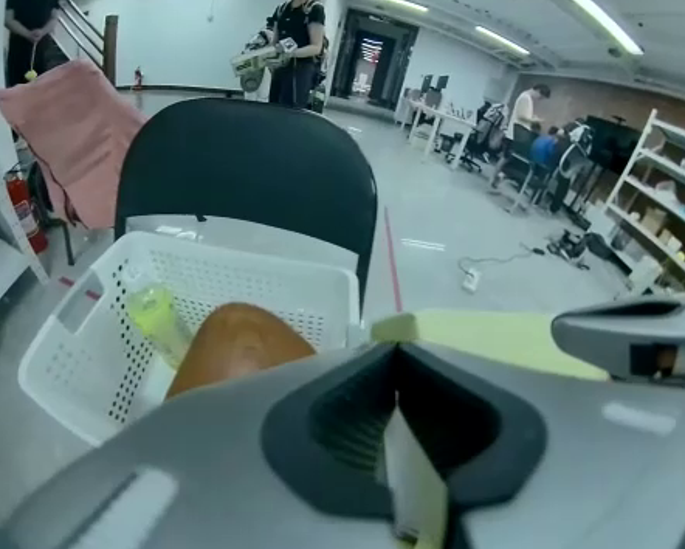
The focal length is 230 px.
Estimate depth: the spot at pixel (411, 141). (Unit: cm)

It's roughly 343.3 cm from the lens.

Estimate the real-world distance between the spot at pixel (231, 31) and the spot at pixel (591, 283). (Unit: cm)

556.1 cm

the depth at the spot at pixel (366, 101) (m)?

About 4.540 m.

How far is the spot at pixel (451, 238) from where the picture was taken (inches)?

Somewhere near 61.4 in.

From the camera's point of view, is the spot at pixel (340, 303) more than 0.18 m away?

yes

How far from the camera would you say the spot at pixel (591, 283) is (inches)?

Looks like 54.3 in.

